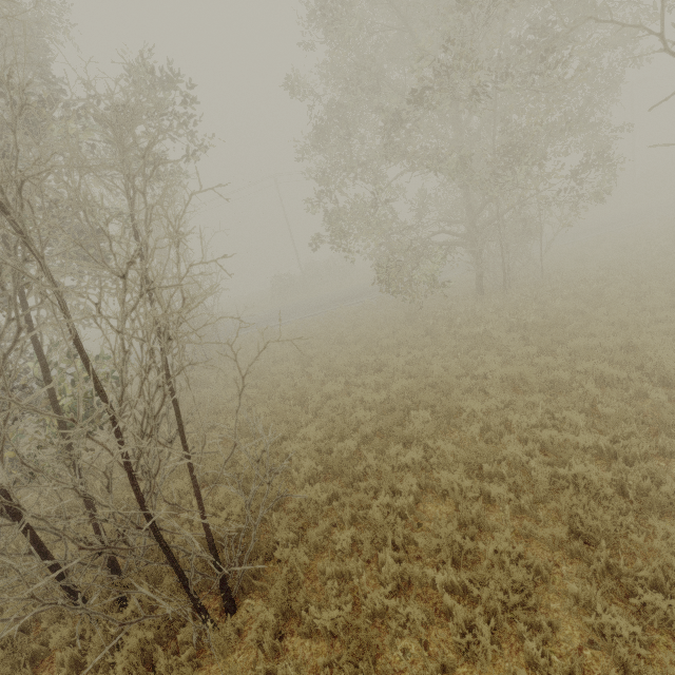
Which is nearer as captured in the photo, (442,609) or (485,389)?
(442,609)

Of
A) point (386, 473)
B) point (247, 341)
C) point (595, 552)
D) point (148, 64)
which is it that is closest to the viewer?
point (595, 552)

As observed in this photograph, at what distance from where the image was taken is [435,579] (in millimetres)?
4590

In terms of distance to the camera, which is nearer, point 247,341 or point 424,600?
point 424,600

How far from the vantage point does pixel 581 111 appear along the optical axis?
13703 mm

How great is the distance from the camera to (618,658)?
337 centimetres

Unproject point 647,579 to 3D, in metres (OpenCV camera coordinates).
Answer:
(3.58, 2.80, 3.91)

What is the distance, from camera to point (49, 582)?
362 centimetres

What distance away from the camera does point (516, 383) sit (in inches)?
336

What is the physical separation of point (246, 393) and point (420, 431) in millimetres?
7606

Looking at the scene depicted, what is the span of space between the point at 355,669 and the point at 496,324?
10540 mm

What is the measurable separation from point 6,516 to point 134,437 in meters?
2.57

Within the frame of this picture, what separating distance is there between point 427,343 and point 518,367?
4.32 metres

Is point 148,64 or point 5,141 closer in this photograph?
point 5,141

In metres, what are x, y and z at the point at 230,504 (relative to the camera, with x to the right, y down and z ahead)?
(-2.14, 3.34, 6.75)

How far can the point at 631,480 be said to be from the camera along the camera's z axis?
5035 mm

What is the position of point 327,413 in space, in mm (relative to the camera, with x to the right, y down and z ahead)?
(-287, 2190, 9664)

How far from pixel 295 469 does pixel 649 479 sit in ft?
20.3

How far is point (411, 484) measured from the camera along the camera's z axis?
6141 mm

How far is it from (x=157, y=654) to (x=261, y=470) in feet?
11.3

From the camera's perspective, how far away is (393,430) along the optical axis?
8.02 metres

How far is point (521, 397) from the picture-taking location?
7.72m

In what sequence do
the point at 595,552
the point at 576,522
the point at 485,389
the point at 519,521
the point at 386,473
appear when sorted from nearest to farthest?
the point at 595,552 → the point at 576,522 → the point at 519,521 → the point at 386,473 → the point at 485,389
